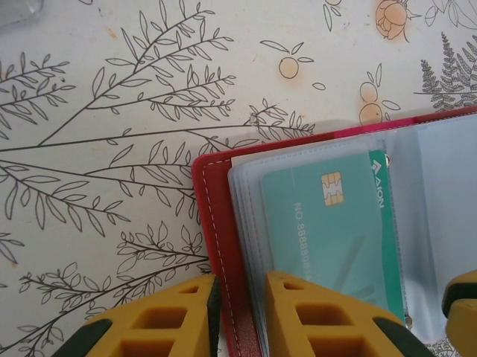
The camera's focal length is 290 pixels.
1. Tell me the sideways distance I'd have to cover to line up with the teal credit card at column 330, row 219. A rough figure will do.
Right 3 cm
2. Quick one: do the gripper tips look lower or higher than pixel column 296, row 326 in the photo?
Higher
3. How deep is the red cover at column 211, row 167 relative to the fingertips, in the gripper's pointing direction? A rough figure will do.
2 cm
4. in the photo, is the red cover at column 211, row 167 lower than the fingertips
No
